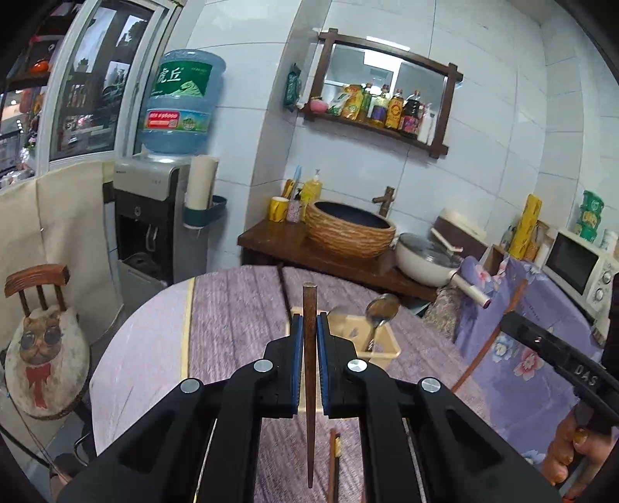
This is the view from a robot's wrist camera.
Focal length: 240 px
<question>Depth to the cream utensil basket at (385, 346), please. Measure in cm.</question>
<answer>about 30 centimetres</answer>
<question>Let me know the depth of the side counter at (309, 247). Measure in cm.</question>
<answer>about 91 centimetres</answer>
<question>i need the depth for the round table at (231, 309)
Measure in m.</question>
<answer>about 0.49 metres</answer>
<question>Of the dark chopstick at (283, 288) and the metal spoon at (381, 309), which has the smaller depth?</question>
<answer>the metal spoon</answer>
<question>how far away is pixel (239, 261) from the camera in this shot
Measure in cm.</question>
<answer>about 98 centimetres</answer>
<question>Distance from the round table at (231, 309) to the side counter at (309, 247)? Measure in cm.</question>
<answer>about 48 centimetres</answer>
